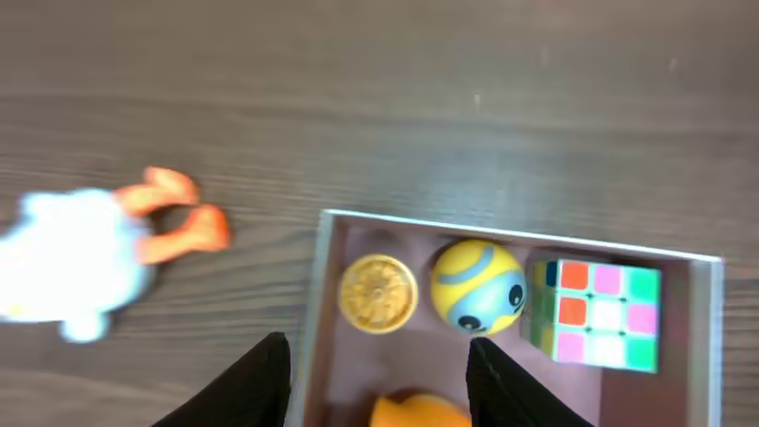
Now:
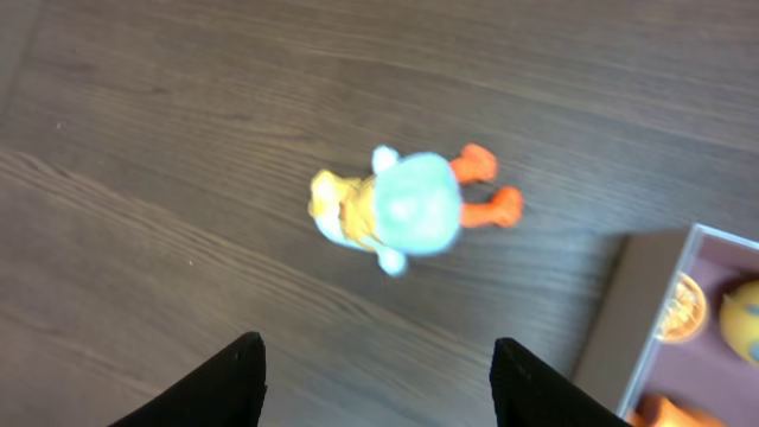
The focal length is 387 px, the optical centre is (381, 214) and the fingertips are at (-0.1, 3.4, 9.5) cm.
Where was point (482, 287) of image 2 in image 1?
[210, 323]
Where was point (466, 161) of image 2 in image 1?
[140, 191]
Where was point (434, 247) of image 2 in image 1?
[122, 298]
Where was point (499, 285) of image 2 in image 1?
[229, 315]
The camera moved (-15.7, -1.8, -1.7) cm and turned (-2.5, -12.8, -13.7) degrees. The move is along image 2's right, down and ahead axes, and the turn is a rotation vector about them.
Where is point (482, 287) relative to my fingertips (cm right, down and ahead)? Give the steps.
In image 1: (210, 323)
Lens distortion: small
With the camera's turn undone = (210, 323) rotated by (2.5, 12.8, 13.7) degrees = (289, 268)
Parallax in x = 289 − 482 = -193 px
Pixels from centre = 289 − 381 = -92 px
Depth = (focal length × move right − pixels from centre × move ahead) ÷ parallax = (387 × (-15.7) − (-92) × (-1.7)) ÷ (-193) = (-6075.9 − 156.4) ÷ (-193) = -6232.3 ÷ (-193) = 32.3 cm
Right of the camera = (x − centre x) × depth ÷ focal length = (482 − 381) × 32.3 ÷ 387 = 8.4 cm
Down from the camera = (y − centre y) × depth ÷ focal length = (287 − 214) × 32.3 ÷ 387 = 6.1 cm
From the fingertips = (right, down, depth) − fingertips = (8.4, 6.1, 32.3) − (-0.1, 3.4, 9.5) = (8.5, 2.7, 22.8) cm
Is that point where the fingertips would close? no
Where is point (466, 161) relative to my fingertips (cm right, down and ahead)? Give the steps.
In image 1: (140, 191)
Lens distortion: small
With the camera's turn undone = (140, 191) rotated by (2.5, 12.8, 13.7) degrees = (258, 136)
Parallax in x = 258 − 466 = -208 px
Pixels from centre = 258 − 381 = -123 px
Depth = (focal length × move right − pixels from centre × move ahead) ÷ parallax = (387 × (-15.7) − (-123) × (-1.7)) ÷ (-208) = (-6075.9 − 209.1) ÷ (-208) = -6285 ÷ (-208) = 30.2 cm
Right of the camera = (x − centre x) × depth ÷ focal length = (466 − 381) × 30.2 ÷ 387 = 6.6 cm
Down from the camera = (y − centre y) × depth ÷ focal length = (161 − 214) × 30.2 ÷ 387 = -4.1 cm
From the fingertips = (right, down, depth) − fingertips = (6.6, -4.1, 30.2) − (-0.1, 3.4, 9.5) = (6.7, -7.5, 20.7) cm
Is that point where the fingertips would close? no
